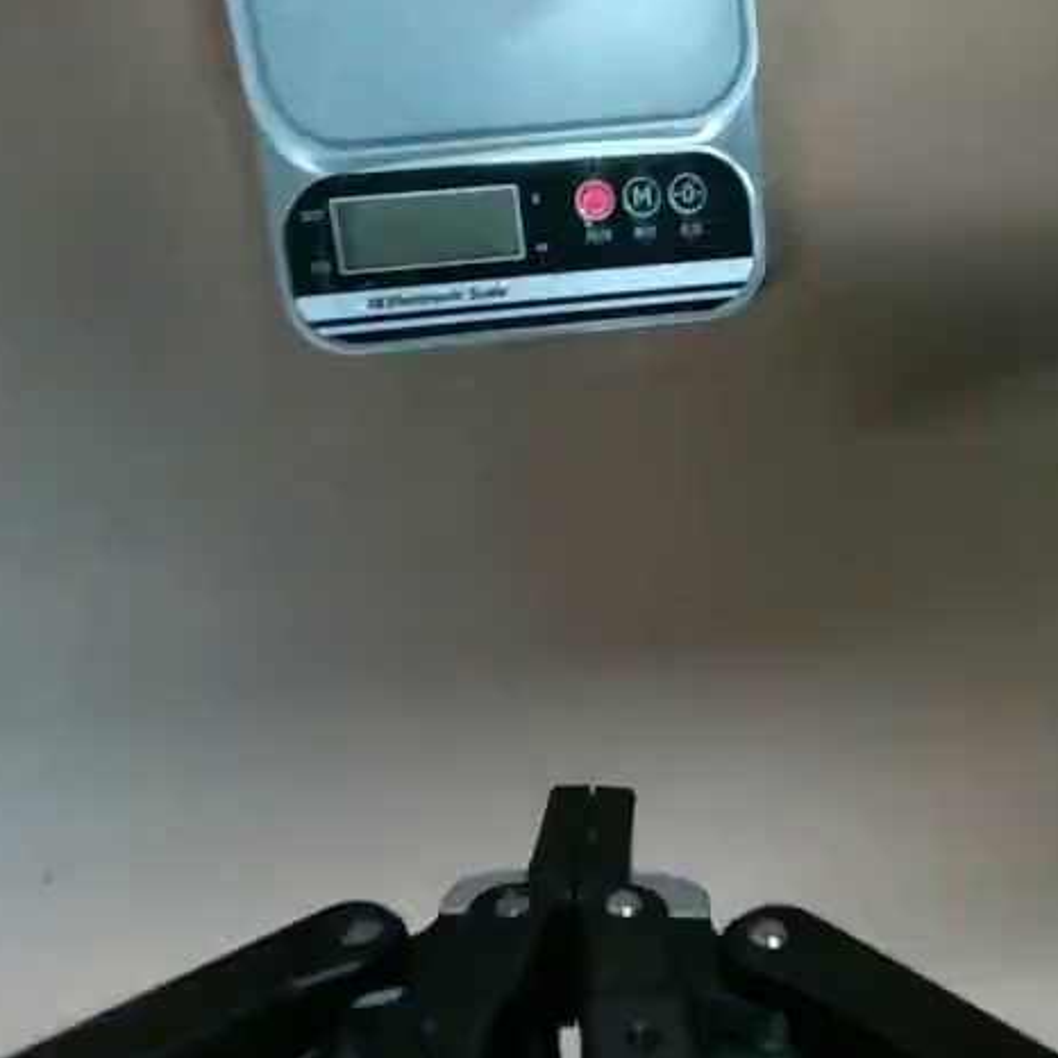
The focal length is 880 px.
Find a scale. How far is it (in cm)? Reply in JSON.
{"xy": [493, 162], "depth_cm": 26.1}
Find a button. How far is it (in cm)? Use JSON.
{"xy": [686, 194], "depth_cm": 27.3}
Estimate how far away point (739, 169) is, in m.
0.275
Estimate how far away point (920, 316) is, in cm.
31.4
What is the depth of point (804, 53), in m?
0.291
